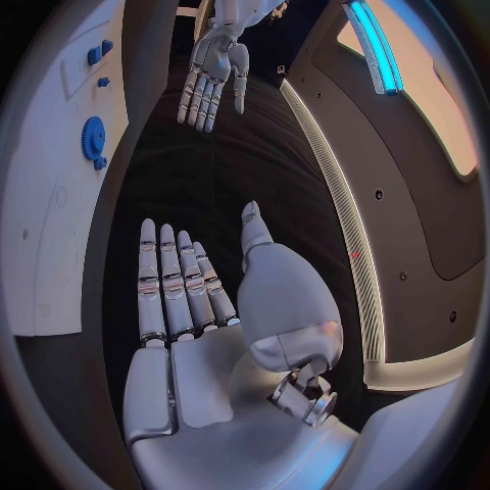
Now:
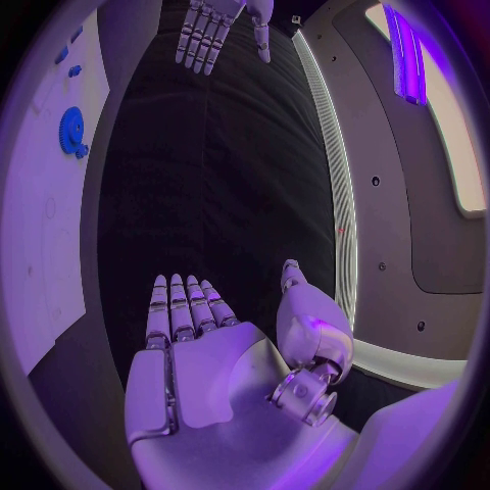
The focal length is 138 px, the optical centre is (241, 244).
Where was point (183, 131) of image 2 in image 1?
[192, 178]
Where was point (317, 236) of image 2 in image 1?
[333, 265]
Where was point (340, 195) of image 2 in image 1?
[348, 221]
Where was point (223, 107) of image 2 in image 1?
[227, 156]
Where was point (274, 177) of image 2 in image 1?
[282, 214]
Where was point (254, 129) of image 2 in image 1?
[258, 172]
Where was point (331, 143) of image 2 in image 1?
[330, 174]
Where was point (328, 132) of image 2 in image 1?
[325, 165]
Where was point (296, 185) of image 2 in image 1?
[304, 219]
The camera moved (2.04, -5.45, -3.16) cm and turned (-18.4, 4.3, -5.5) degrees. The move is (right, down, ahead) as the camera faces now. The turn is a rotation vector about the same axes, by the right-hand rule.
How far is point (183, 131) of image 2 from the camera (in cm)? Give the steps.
Same point in image 1: (192, 178)
Lens distortion: too large to triangulate
Depth ≈ 55.3 cm
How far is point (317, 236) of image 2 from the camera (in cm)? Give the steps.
Same point in image 1: (333, 265)
Lens distortion: too large to triangulate
Depth ≈ 95.1 cm
